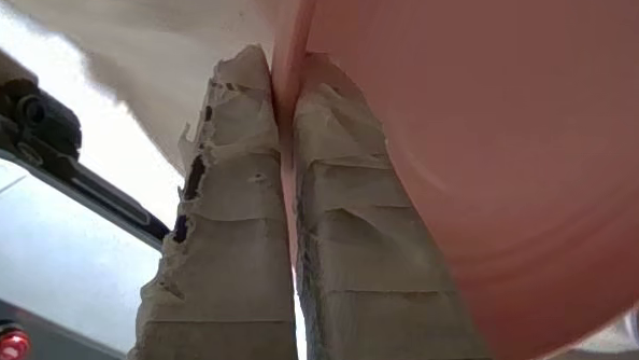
Q1. Which is the more faraway one, point (108,3) or point (597,28)?
A1. Point (597,28).

Q2. What's the z-distance of point (241,42) from the camera?
A2. 18.4 cm.

Q3. Estimate, in the real 3D scene, the distance from point (606,12) to point (108,3).
A3. 13.5 cm.

Q4. Is point (482,175) at a shallower depth than point (25,227)? True or false?
A4. True.

Q5. need distance point (525,91) to point (597,28)
A5. 2.6 cm.

Q6. Distance of point (525,91) from the lens?
A6. 20.1 cm.

Q7. From the camera, how far is point (606,12)?
A7. 19.9 cm.

